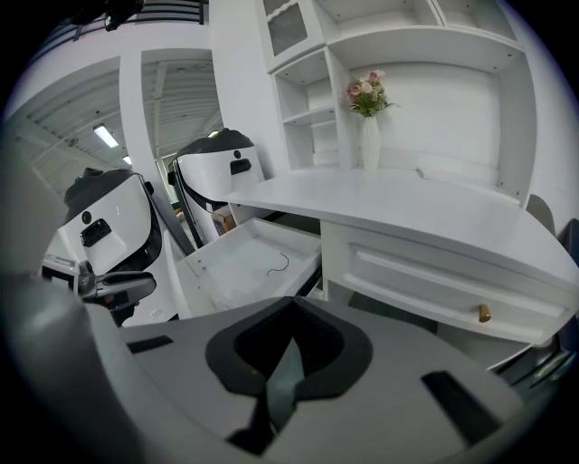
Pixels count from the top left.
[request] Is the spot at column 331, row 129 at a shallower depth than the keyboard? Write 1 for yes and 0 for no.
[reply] Not in view.
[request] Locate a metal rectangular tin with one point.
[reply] No metal rectangular tin in view.
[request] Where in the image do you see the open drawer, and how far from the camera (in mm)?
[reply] column 244, row 268, 412 millimetres
